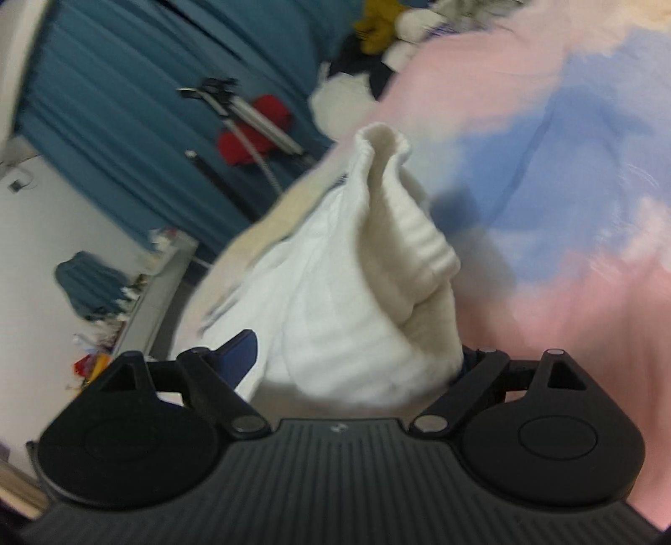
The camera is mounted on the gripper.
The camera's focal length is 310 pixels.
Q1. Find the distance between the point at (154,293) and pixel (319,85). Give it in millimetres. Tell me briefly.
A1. I get 1401 mm.

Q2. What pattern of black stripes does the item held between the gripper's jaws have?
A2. It has no black stripes; it's plain white.

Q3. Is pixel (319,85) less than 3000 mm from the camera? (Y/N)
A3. Y

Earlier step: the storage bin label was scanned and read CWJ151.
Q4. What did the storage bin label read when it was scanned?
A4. The storage bin label read CWJ151.

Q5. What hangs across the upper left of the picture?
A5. A blue curtain

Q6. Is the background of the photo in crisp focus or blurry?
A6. The background is blurry.

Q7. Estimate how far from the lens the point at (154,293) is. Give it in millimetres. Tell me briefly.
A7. The point at (154,293) sits about 1528 mm away.

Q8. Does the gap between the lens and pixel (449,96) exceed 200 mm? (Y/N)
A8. Y

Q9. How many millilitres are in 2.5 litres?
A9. 2,500 millilitres

